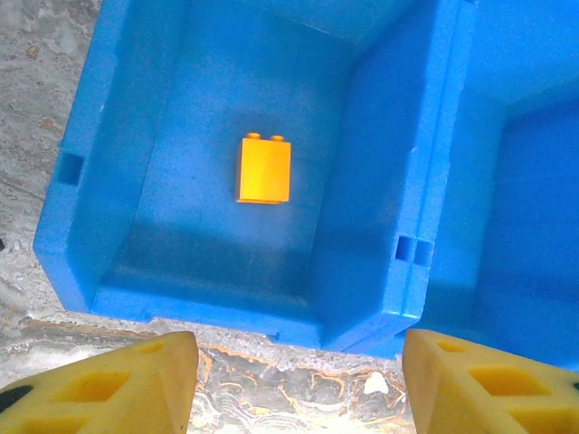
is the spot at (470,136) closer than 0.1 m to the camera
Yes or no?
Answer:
No.
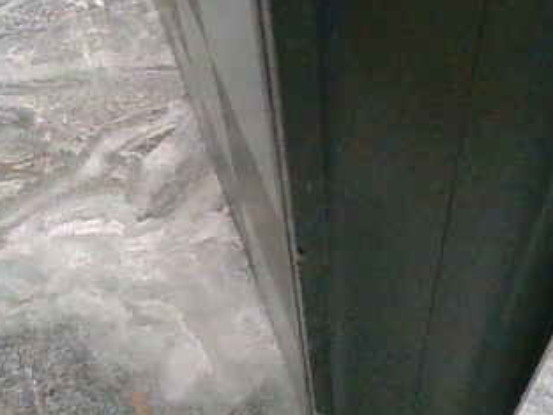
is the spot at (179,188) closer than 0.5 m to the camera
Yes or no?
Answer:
Yes.
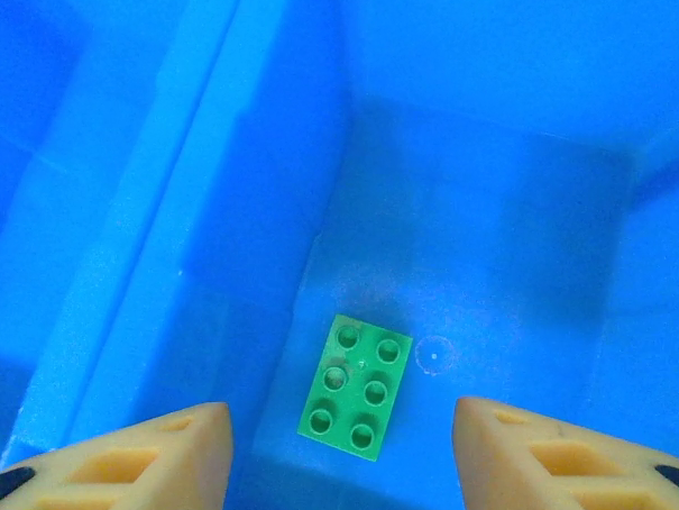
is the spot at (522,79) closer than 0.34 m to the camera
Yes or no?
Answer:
Yes.
